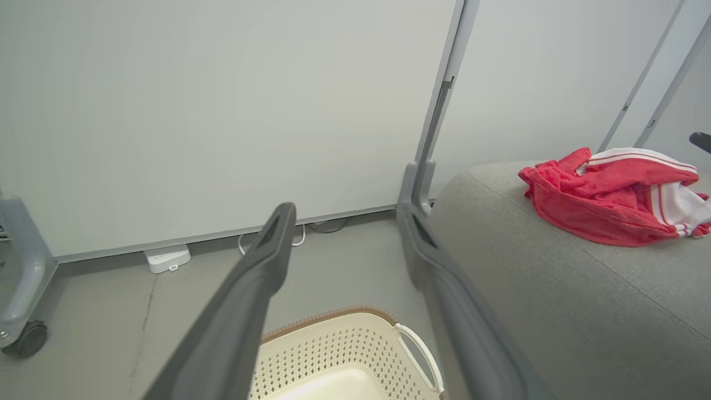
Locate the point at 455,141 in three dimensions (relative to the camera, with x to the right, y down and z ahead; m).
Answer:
(0.341, -0.165, 0.907)

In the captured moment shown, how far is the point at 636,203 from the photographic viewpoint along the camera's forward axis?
0.399 metres

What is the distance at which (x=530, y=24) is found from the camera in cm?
77.3

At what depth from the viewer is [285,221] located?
0.092 meters

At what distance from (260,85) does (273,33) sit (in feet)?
0.344

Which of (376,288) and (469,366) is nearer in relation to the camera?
(469,366)

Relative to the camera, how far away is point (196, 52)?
494 mm

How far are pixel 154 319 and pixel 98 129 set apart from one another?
1.310 feet

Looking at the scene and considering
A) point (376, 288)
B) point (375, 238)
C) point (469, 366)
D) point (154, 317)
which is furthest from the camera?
point (375, 238)

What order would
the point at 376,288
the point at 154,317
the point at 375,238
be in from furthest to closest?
the point at 375,238
the point at 376,288
the point at 154,317

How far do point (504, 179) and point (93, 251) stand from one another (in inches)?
36.29

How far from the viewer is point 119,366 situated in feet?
1.544

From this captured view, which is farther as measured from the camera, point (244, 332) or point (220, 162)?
point (220, 162)

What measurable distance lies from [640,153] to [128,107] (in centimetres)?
89.8

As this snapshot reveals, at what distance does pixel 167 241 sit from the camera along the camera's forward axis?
655mm

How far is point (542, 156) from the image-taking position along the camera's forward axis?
115.0 centimetres

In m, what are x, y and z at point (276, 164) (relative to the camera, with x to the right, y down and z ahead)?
(-0.193, -0.066, 0.674)

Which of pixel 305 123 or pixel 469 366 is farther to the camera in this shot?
pixel 305 123

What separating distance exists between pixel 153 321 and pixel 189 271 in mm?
144

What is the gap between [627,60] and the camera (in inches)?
41.54

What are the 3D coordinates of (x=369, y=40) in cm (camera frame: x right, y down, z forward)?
(3.6, -34.5, 61.7)

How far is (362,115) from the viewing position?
2.323 feet

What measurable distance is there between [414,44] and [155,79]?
569 millimetres
